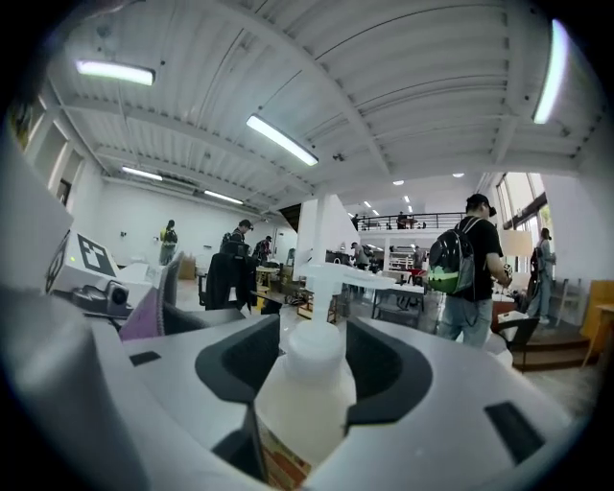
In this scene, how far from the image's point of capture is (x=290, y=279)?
4.218 m

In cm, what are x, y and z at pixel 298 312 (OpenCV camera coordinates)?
(-22.5, 124.9, 264.7)

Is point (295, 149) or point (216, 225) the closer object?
point (295, 149)

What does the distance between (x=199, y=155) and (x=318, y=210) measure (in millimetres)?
3102

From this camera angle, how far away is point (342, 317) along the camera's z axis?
8.318 feet

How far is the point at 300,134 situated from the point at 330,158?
2.559 feet

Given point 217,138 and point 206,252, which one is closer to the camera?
point 217,138

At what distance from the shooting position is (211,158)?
2.605 metres

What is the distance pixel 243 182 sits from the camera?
12.532ft

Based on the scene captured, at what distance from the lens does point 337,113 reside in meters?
1.536

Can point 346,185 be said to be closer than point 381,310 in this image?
No

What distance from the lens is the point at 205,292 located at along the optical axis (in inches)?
54.64

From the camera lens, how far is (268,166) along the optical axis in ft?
9.224

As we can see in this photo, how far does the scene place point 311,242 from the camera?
4342 mm

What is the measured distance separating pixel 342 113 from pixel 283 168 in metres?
1.858

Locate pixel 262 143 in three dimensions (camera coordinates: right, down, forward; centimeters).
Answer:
(-87.9, -190.3, 224.4)

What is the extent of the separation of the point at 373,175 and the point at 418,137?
1129 millimetres
